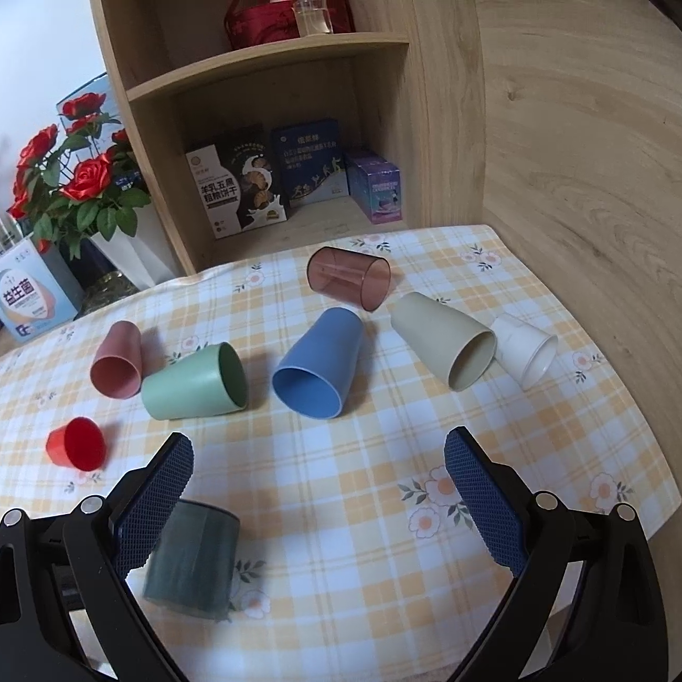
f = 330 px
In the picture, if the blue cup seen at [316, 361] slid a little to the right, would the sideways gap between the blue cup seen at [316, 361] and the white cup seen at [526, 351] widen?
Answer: no
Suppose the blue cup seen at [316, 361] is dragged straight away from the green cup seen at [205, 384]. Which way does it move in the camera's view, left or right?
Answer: right
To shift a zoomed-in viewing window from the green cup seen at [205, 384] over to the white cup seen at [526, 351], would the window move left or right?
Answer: right
